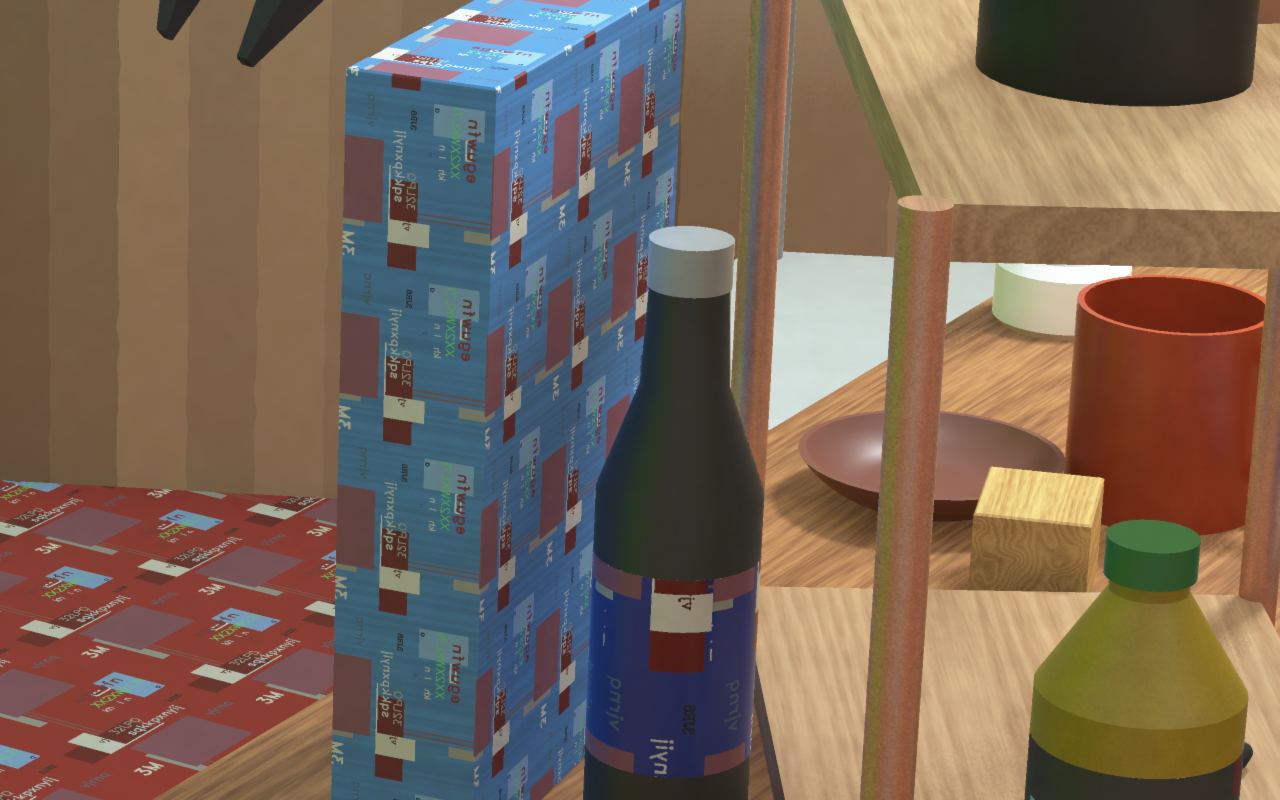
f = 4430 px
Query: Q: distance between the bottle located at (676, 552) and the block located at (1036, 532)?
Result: approximately 0.32 meters
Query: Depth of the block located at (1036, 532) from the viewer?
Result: approximately 1.83 meters
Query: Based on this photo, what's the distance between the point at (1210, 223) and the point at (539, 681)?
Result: approximately 0.44 meters
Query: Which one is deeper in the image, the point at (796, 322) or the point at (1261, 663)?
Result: the point at (796, 322)
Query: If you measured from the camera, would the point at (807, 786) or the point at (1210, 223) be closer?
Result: the point at (1210, 223)
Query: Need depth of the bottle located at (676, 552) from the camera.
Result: approximately 1.55 meters
